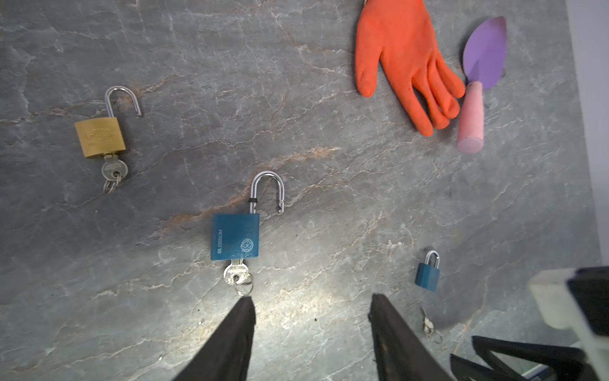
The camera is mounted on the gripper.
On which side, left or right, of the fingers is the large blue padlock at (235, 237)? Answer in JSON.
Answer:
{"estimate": "left"}
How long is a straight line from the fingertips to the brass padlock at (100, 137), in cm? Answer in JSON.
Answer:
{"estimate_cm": 18.3}
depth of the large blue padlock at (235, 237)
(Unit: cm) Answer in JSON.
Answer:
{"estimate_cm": 17.6}
